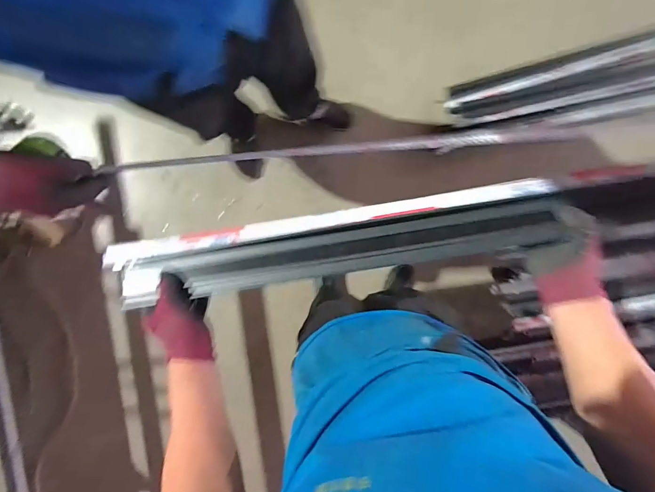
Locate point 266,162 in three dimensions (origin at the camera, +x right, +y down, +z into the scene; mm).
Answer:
(-246, -334, 1389)

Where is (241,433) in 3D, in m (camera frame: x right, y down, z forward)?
(-0.337, 0.732, 1.350)

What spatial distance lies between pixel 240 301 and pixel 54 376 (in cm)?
90.0

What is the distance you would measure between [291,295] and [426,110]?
1.001 m

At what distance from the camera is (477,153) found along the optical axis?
1361mm

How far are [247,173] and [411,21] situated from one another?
0.855 metres

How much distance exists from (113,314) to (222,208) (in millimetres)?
575

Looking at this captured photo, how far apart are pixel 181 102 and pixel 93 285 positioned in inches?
45.57

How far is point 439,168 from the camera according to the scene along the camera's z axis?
1.423 m

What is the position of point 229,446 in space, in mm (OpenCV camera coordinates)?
(-130, 266, 460)

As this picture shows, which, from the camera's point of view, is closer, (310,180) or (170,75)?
(170,75)

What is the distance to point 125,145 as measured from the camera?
1440 millimetres

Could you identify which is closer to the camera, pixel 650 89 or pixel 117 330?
pixel 117 330

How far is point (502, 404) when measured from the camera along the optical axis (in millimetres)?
355

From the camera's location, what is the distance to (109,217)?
137.5cm

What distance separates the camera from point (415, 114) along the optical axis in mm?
1547

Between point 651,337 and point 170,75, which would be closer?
point 170,75

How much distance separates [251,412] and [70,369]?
2.725 ft

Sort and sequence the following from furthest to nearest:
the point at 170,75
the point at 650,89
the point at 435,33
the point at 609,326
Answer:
1. the point at 650,89
2. the point at 435,33
3. the point at 170,75
4. the point at 609,326

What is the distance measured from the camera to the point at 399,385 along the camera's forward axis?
0.384 meters

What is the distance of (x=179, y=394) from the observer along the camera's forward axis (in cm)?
47.4

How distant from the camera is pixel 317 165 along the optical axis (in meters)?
1.378

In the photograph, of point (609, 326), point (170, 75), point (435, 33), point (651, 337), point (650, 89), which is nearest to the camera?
point (609, 326)
